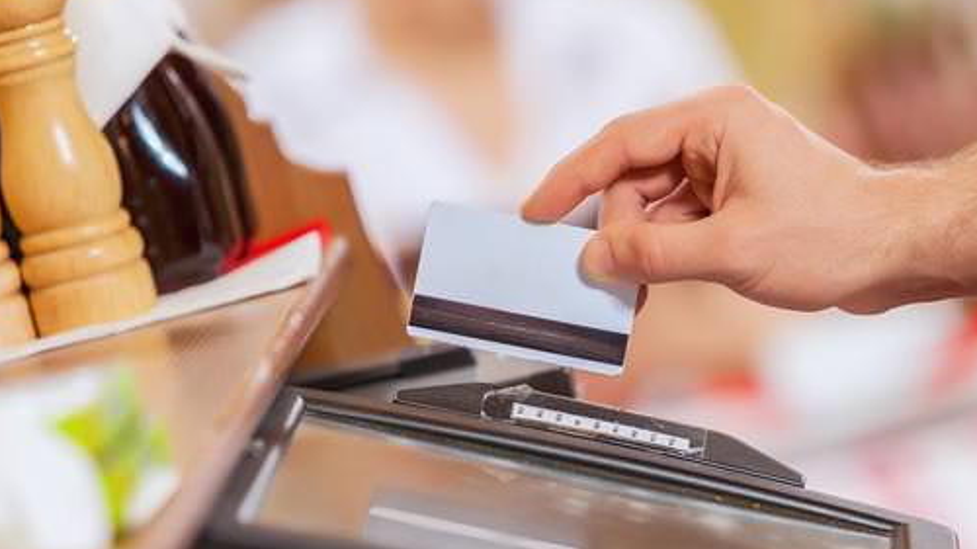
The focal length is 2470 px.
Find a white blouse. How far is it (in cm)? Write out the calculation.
Pixel: (550, 77)
Opposite edges: (256, 116), (714, 34)
Apparent span = sqrt((714 - 256)^2 + (116 - 34)^2) = 465 px
Actual span ≈ 44.4 cm
Depth = focal length * actual span / apparent span = 2470 * 44.4 / 465 = 235.8 cm
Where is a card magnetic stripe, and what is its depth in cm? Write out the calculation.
Pixel: (518, 331)
Opposite edges: (413, 309), (626, 350)
Apparent span = sqrt((626 - 413)^2 + (350 - 309)^2) = 217 px
Actual span ≈ 8.4 cm
Depth = focal length * actual span / apparent span = 2470 * 8.4 / 217 = 95.6 cm
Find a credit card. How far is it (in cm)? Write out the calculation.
Pixel: (516, 292)
Opposite edges: (421, 253), (628, 335)
Apparent span = sqrt((628 - 421)^2 + (335 - 253)^2) = 223 px
Actual span ≈ 8.6 cm
Depth = focal length * actual span / apparent span = 2470 * 8.6 / 223 = 95.3 cm
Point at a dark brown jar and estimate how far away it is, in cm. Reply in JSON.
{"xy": [163, 174], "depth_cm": 102.1}
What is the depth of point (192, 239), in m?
1.029
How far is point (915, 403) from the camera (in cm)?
238.3
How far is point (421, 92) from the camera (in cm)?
233.3
